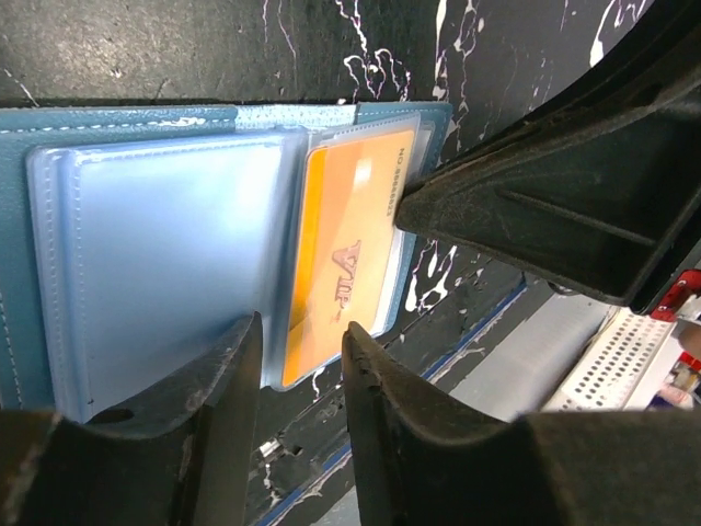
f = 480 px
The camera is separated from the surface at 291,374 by 173mm.
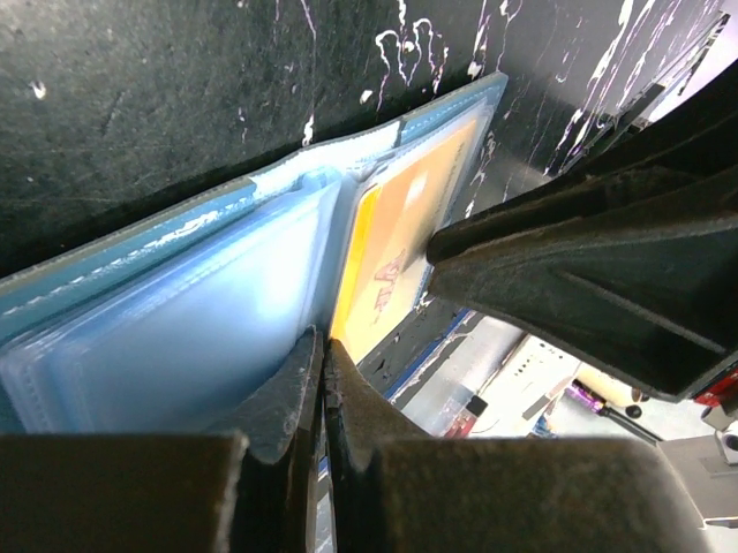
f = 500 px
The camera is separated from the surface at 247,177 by 89mm.
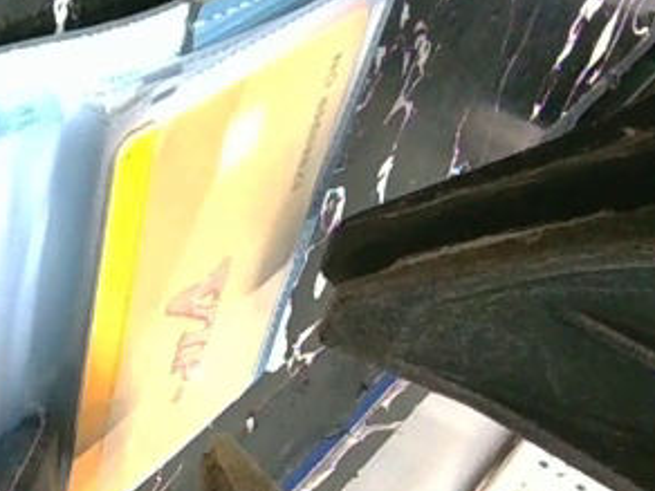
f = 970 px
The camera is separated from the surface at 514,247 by 155mm.
